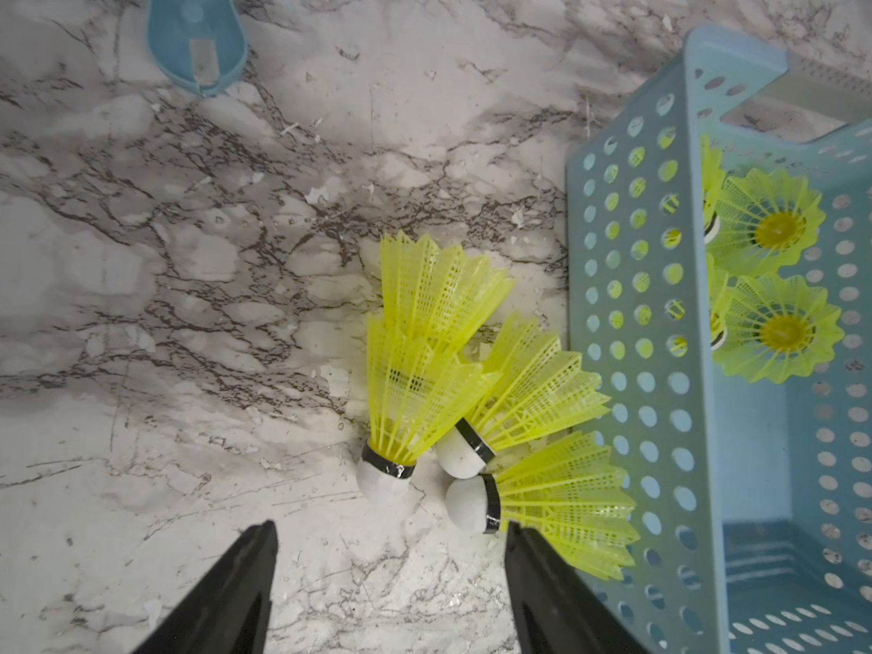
Prompt: L/R offset to the shuttlecock at x=784, y=332 from the tips, in centimetres? Roughly is fine. Answer in JSON. Positive means right.
Response: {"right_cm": 25}

